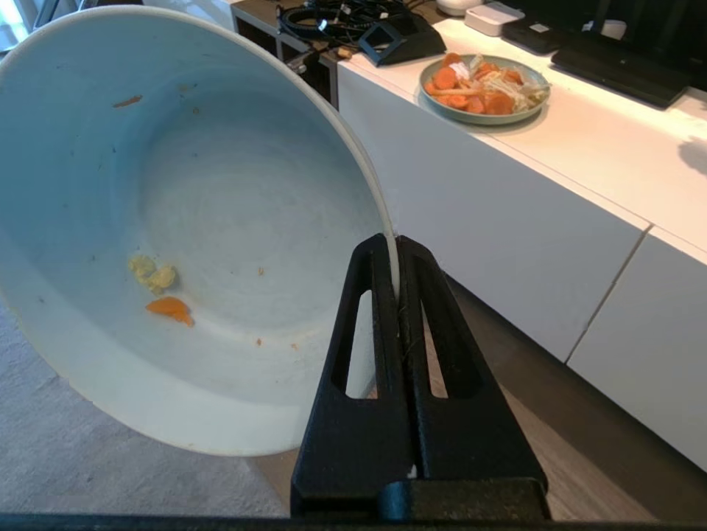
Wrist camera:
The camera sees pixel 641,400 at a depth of 68.6cm.
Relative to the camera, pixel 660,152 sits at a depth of 65.2cm.
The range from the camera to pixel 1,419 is 83.1cm.
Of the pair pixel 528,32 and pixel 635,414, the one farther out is pixel 528,32.
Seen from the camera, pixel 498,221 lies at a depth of 73.4cm.
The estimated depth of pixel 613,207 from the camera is 58.1cm.
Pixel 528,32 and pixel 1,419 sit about 117.2cm from each other.
